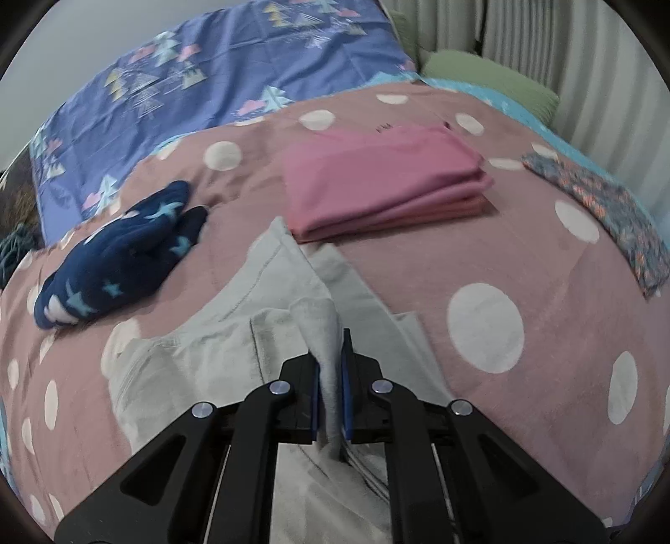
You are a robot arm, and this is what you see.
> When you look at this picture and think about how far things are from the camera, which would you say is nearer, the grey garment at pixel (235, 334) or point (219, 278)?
The grey garment at pixel (235, 334).
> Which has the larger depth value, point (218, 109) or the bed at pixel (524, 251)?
Point (218, 109).
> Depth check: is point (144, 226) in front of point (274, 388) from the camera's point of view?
No.
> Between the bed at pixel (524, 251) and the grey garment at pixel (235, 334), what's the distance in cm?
25 cm.
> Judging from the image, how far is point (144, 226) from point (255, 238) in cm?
13 cm.
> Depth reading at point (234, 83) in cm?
60 cm.
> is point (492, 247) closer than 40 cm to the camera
Yes.
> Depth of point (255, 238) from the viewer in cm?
24 cm.
